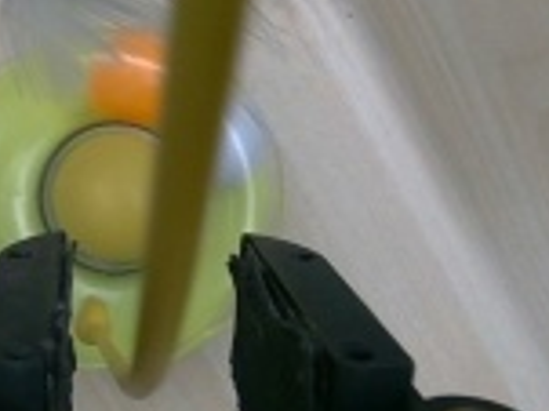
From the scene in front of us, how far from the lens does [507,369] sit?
27.9cm

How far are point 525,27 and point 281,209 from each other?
0.326 ft

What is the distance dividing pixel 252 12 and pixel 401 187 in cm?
7.3

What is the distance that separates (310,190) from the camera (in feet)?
0.856

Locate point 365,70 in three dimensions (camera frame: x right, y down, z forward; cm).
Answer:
(2.7, -4.2, 26.7)

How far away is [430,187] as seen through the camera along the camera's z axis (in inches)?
10.74

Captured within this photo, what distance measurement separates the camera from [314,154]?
26.1 cm

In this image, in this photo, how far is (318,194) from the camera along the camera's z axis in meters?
0.262

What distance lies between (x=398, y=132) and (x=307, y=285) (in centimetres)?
18.2

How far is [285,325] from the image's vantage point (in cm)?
8.7

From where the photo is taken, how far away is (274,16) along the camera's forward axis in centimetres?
25.9

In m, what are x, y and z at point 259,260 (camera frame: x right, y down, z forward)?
(-0.002, 0.007, 0.104)

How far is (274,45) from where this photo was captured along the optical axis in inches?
10.17

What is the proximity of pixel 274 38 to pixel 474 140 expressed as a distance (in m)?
0.073

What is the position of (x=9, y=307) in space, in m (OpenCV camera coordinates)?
(-0.029, 0.011, 0.083)

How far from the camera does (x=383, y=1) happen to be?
0.883 ft
